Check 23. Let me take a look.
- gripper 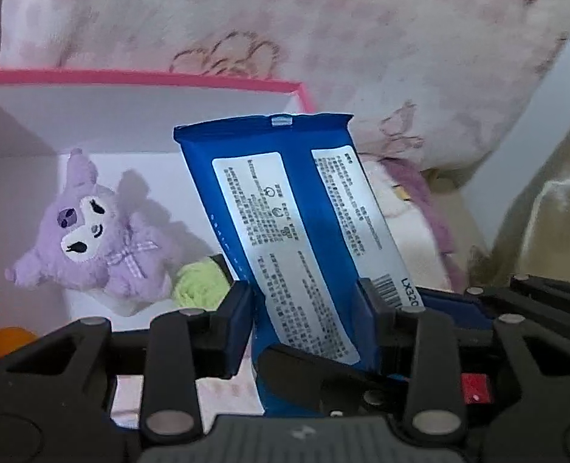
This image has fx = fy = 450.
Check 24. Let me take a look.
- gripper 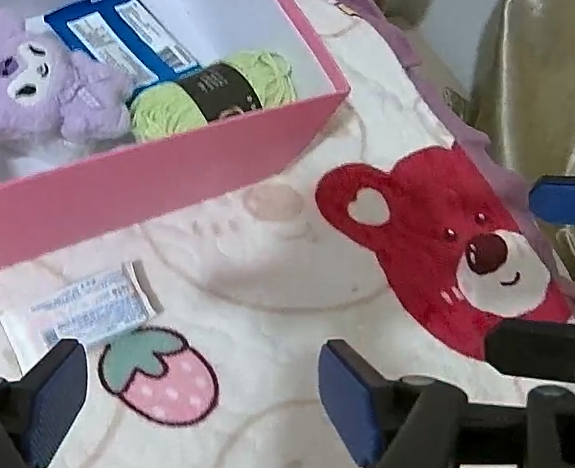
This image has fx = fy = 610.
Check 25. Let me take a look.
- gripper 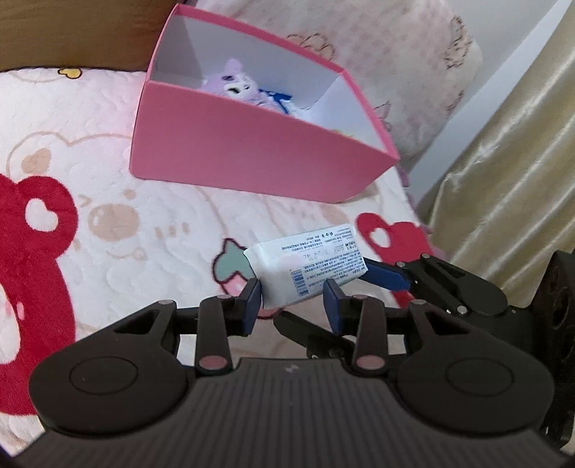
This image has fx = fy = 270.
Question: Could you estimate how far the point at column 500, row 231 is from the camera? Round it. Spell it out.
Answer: Fifty-nine centimetres.

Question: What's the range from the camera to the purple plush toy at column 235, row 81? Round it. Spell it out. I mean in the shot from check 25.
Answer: Twenty-six centimetres.

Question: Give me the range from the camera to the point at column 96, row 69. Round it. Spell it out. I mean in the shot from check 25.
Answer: Twenty-four centimetres.

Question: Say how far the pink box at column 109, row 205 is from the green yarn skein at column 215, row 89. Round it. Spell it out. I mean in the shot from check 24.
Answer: Eleven centimetres.

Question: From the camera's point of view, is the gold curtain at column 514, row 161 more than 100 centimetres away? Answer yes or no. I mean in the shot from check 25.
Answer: No.

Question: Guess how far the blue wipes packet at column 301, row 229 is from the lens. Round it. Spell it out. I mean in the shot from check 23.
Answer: Seventeen centimetres.

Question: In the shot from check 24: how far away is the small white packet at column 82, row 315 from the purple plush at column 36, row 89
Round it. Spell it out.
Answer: Fourteen centimetres.

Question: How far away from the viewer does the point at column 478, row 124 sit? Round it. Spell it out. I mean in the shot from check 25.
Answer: Seventy-two centimetres.

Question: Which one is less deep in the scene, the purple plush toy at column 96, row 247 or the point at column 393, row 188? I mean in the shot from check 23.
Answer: The purple plush toy at column 96, row 247.

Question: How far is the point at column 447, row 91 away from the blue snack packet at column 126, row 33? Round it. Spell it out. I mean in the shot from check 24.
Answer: Sixty-seven centimetres.

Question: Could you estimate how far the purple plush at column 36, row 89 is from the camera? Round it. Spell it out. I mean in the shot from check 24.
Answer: Thirty-four centimetres.

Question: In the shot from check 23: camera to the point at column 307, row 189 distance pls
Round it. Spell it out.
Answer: Eighteen centimetres.

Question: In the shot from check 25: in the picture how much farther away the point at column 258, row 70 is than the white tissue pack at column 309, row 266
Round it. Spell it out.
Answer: Twenty centimetres.

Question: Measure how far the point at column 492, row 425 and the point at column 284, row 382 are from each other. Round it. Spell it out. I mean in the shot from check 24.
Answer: Thirty-two centimetres.

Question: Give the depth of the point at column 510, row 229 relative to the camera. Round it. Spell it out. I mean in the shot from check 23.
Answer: Eighty-six centimetres.

